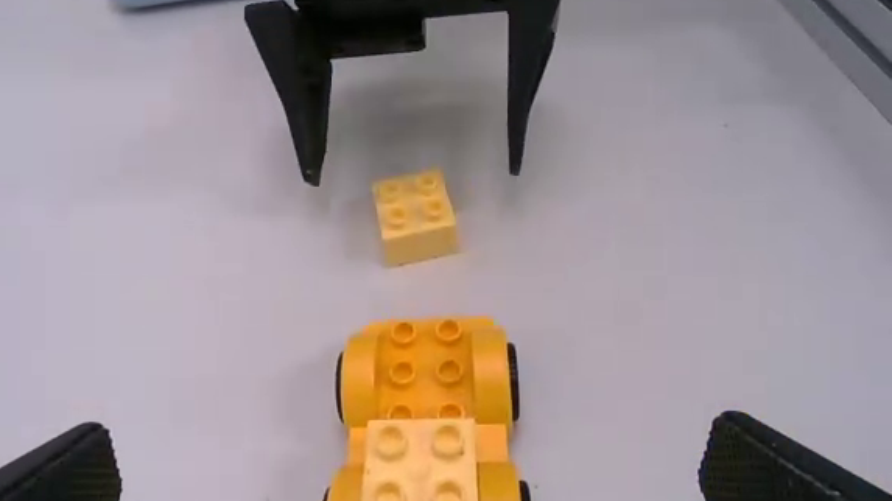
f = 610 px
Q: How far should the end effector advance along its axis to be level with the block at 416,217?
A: Estimated 16.8cm.
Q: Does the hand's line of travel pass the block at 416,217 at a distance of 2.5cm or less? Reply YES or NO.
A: NO
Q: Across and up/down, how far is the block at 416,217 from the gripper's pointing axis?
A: Move 0.3cm to the right and 3.7cm down.
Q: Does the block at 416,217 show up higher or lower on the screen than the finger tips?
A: The block at 416,217 is higher in the frame.
